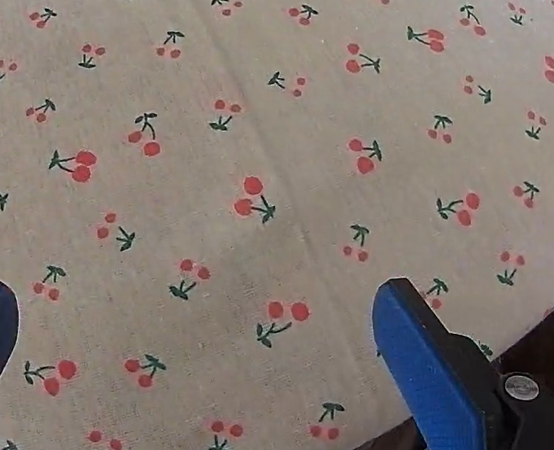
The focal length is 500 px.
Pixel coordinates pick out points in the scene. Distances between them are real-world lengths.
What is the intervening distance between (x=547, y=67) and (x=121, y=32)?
7.53 inches

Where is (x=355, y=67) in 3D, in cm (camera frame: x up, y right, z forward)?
(6.1, 3.2, 18.9)

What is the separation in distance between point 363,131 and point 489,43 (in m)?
0.080

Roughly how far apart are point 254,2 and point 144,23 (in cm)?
4.7

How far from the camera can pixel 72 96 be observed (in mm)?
176

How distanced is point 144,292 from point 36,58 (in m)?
0.107

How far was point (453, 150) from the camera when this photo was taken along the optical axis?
0.183 m

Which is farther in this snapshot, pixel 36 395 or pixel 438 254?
pixel 438 254

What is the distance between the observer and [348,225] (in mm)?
171

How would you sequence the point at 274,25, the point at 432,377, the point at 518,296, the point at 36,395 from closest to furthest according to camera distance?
the point at 432,377, the point at 36,395, the point at 518,296, the point at 274,25

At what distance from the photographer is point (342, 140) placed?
180mm

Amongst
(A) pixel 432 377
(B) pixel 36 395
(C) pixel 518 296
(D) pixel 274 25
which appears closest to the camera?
(A) pixel 432 377

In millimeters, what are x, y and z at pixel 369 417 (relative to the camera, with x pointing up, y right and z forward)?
(-64, 32, 156)

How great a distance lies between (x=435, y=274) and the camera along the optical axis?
6.66 inches

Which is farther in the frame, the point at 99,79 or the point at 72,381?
the point at 99,79

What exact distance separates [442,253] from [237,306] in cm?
7.3

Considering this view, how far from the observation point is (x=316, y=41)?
19.1cm

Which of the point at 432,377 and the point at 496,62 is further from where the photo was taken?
the point at 496,62

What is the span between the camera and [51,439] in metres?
0.143

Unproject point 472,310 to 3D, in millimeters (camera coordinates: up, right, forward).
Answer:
(-32, 69, 167)

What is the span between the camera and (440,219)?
0.574ft

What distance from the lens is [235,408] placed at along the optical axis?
0.497 feet

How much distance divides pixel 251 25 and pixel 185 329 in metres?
0.120
